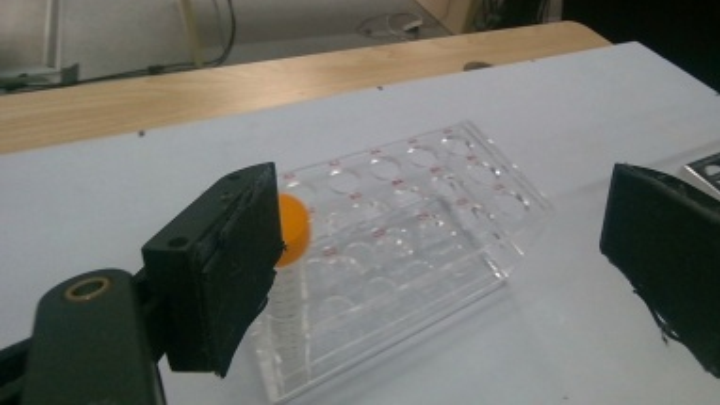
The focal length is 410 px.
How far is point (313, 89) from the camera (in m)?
0.41
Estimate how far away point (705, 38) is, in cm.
99.6
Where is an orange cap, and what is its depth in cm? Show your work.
Position in the image: (294, 219)
Endpoints: (293, 263), (295, 199)
Size in the image = √((295 - 293)² + (263 - 199)²) = 64 px
Actual size ≈ 1.9 cm
Depth = focal length × actual size / size in the image = 410 × 1.9 / 64 = 12.2 cm
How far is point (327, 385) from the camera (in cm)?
20.5
